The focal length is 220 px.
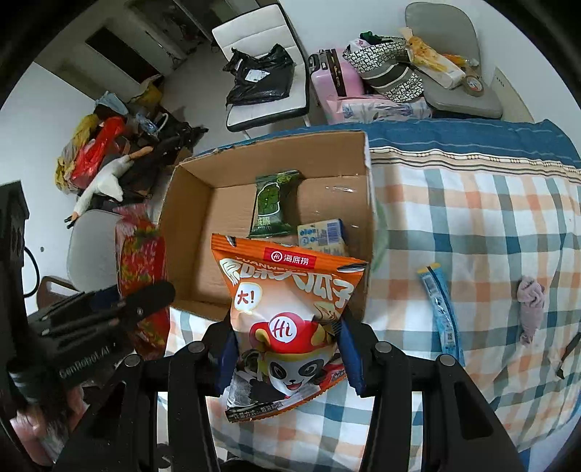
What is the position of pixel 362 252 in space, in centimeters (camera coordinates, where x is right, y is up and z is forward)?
(10.7, -0.8, 31.8)

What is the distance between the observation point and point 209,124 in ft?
5.785

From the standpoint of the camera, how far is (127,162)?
126.8 centimetres

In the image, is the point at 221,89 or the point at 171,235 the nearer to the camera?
the point at 171,235

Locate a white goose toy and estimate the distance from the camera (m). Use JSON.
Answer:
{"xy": [105, 187], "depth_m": 1.112}

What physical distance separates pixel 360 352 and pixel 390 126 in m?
0.431

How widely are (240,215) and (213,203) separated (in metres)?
0.082

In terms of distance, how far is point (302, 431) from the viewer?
27.5 centimetres

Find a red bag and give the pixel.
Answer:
[98,149]

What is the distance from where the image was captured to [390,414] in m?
0.043

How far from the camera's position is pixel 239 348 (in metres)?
0.092

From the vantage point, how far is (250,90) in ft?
2.974

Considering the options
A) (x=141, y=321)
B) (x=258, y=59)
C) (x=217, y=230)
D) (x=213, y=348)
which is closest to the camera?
(x=213, y=348)

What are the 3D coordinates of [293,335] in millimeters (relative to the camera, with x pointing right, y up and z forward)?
(2, -37, 89)

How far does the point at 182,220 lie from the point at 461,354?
1.718ft

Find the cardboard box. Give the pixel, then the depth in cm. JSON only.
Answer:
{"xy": [196, 218], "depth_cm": 42.8}

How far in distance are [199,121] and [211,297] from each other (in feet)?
6.971

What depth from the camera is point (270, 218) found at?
33.6 centimetres

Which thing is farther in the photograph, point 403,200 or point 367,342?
point 403,200

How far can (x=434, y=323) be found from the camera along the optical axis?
25.7 centimetres

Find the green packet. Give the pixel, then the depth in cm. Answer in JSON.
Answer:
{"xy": [274, 207], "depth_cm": 33.7}
